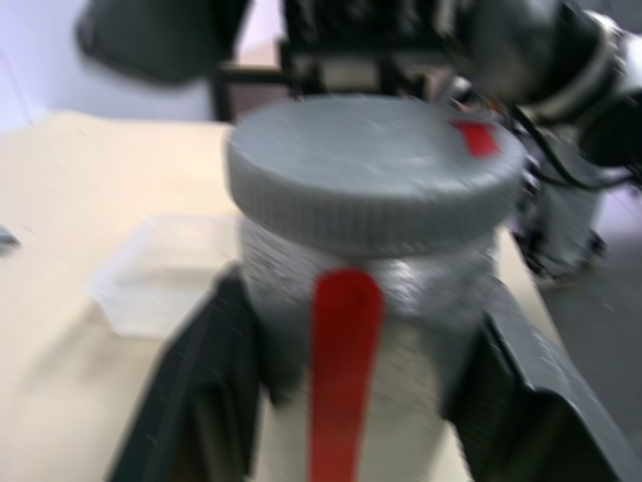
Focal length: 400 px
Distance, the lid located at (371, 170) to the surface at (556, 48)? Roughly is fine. Roughly 23 cm
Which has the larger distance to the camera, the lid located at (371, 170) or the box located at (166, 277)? The box
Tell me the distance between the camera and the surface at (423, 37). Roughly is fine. Roughly 12 cm
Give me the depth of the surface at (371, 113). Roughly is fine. Roughly 8 cm
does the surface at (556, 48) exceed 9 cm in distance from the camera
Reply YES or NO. YES
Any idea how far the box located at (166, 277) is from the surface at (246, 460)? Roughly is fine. Roughly 27 cm
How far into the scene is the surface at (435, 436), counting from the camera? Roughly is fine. Roughly 8 cm
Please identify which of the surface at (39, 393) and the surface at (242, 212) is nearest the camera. The surface at (242, 212)
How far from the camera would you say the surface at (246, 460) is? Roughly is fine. Roughly 7 cm
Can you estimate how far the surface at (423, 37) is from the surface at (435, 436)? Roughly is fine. Roughly 11 cm
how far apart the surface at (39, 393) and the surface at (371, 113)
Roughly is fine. Roughly 26 cm
